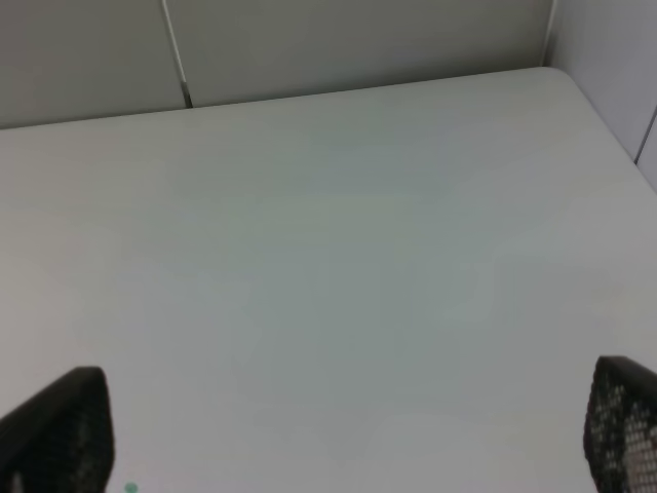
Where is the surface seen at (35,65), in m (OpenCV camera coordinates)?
(-0.316, -0.197, 0.677)

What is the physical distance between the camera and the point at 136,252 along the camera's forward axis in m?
0.522

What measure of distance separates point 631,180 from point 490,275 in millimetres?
176

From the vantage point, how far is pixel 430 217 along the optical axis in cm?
53.6

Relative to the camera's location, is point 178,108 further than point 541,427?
Yes

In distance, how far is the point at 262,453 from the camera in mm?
398

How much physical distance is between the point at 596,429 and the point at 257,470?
1.032ft

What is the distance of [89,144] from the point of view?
629 millimetres

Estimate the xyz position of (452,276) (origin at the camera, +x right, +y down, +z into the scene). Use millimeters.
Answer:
(95, 22, 490)

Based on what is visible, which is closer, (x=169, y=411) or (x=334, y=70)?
(x=169, y=411)

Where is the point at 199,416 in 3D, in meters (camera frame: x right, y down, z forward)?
(-0.087, 0.111, 0.418)

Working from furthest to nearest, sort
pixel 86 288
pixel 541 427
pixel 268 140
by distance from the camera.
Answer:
pixel 268 140
pixel 86 288
pixel 541 427

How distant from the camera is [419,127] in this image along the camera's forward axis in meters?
0.621

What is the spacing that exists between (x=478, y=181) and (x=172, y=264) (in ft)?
0.911

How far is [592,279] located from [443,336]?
129 mm

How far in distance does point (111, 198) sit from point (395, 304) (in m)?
0.280

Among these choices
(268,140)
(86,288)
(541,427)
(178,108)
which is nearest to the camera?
(541,427)

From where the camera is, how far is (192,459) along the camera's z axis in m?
0.398

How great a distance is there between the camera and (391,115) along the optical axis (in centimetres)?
63.8

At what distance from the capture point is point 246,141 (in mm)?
619

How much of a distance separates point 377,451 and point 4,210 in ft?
1.308

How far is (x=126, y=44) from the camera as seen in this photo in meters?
0.672

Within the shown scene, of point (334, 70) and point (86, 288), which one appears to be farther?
point (334, 70)
